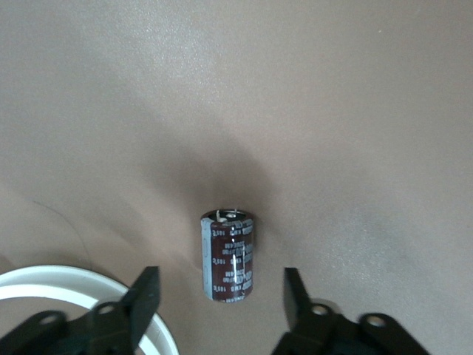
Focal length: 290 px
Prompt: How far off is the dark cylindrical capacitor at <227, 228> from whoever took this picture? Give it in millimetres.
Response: It's roughly 154mm from the lens.

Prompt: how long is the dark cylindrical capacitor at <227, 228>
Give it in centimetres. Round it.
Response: 5cm.

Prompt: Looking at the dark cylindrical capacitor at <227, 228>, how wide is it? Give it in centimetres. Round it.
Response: roughly 3cm

